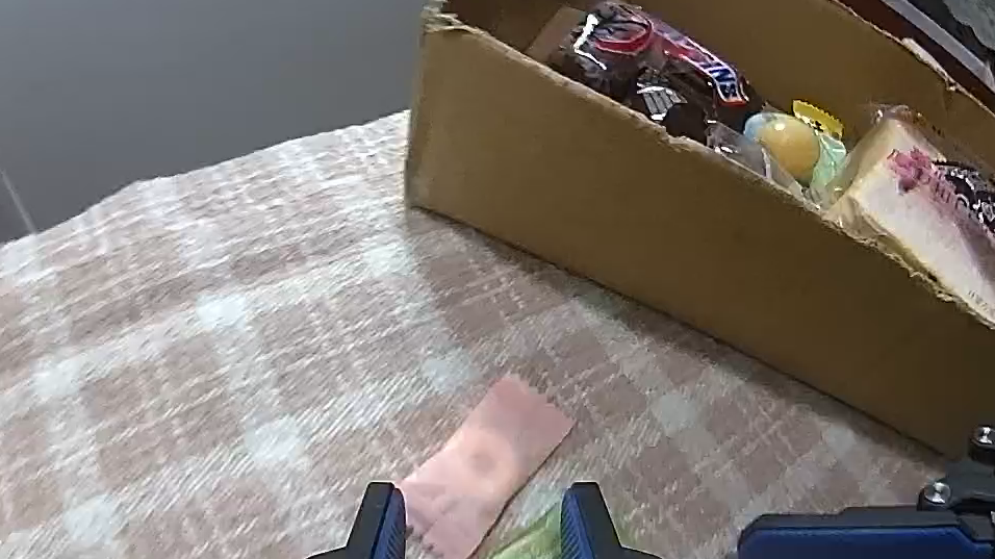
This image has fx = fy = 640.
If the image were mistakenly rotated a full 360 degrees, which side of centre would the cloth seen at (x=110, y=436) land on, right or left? Left
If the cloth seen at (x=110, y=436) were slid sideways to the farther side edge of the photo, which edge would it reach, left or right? Right
